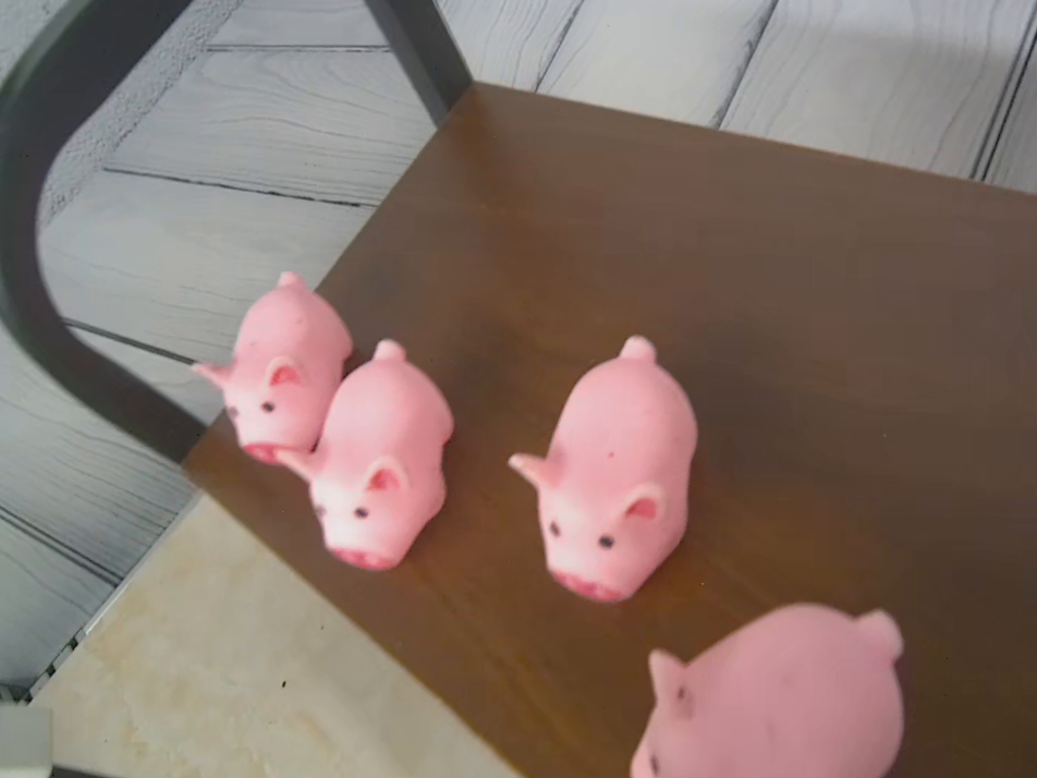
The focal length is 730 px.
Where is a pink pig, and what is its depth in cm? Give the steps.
Location: (776, 722)
Endpoints: (629, 766), (902, 704)
Apparent size = √((902 − 629)² + (766 − 704)²) = 280 px
Real size ≈ 4.7 cm
Depth = focal length × real size ÷ apparent size = 730 × 4.7 ÷ 280 = 12.3 cm
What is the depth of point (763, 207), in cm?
19.1
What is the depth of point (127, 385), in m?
0.211
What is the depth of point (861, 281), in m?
0.171
